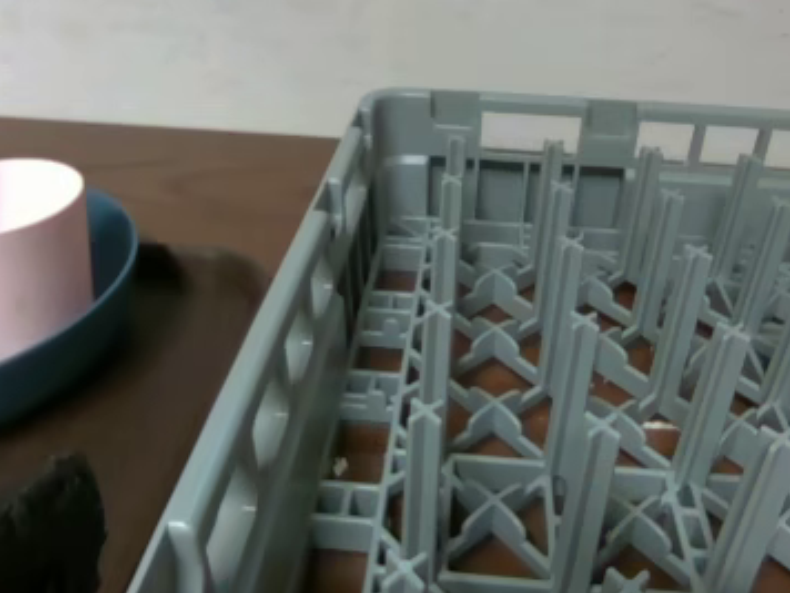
The TCP must translate sideways to align with the pink cup near x=1, y=252, by 18.0cm left.
